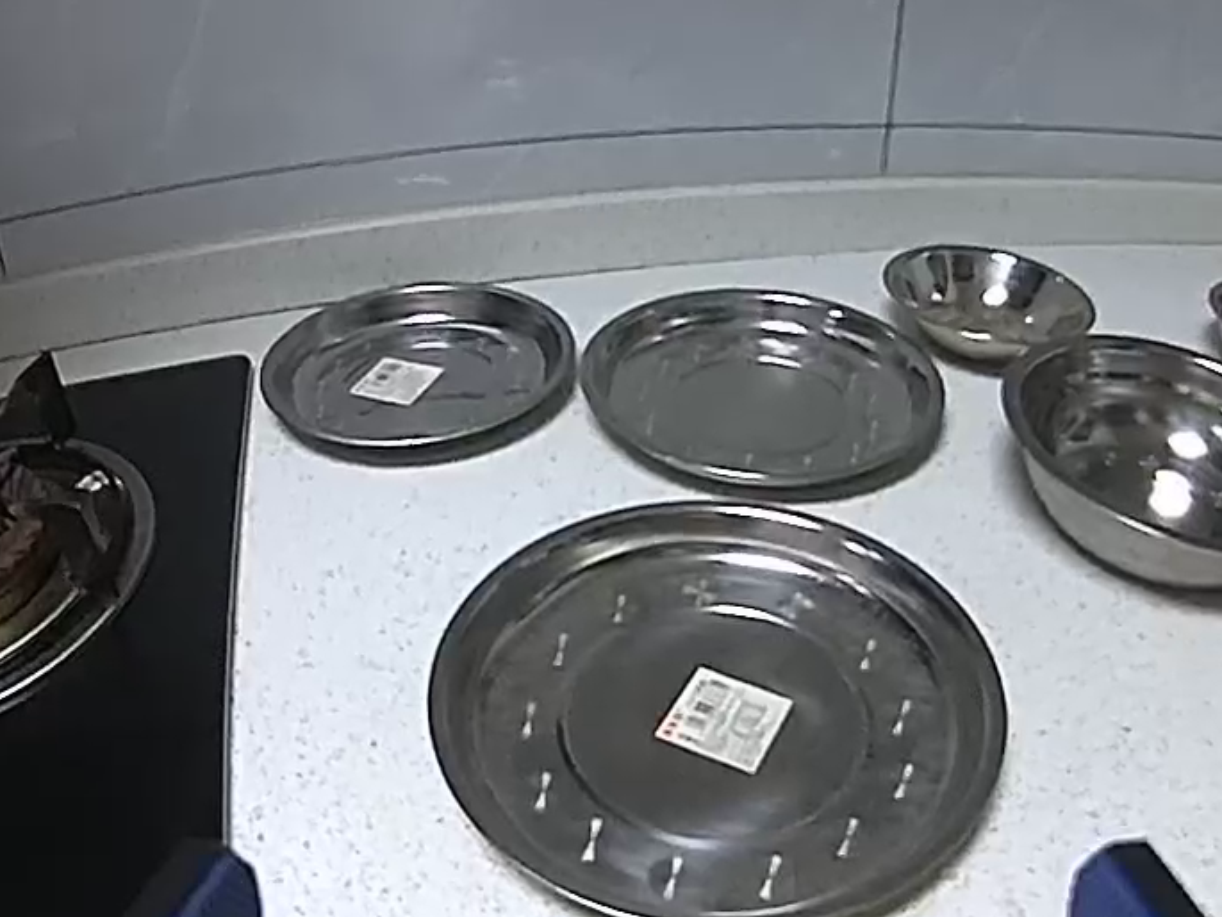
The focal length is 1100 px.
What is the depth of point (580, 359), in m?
0.562
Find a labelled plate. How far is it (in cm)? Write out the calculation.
Location: (737, 723)
Opposite edges: (430, 722), (1005, 722)
Size in pixels = 1005 − 430 = 575 px
Actual size ≈ 20.5 cm
Depth = focal length × actual size ÷ size in pixels = 1100 × 20.5 ÷ 575 = 39.2 cm
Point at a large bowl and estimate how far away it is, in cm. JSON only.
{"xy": [1183, 473], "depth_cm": 51.7}
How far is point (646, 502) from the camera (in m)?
0.495
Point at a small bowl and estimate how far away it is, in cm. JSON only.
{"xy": [985, 304], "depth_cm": 62.5}
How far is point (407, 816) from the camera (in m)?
0.357
